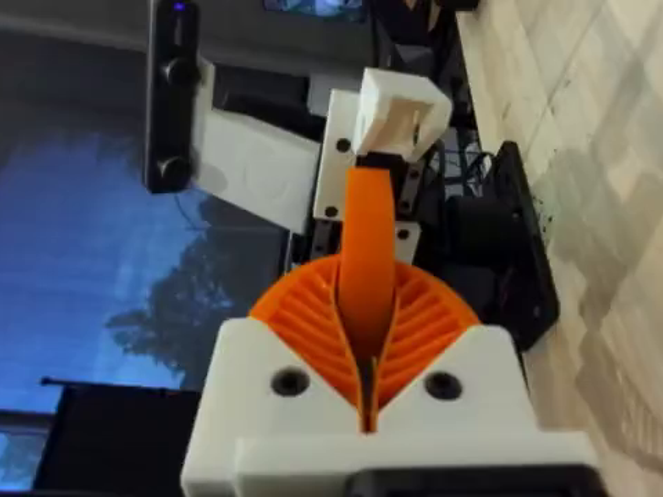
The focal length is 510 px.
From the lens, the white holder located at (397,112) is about 23.5cm away.
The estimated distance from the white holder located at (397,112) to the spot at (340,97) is 5.1cm.
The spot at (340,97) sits 27.5cm from the camera.
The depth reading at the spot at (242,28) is 279.6cm.
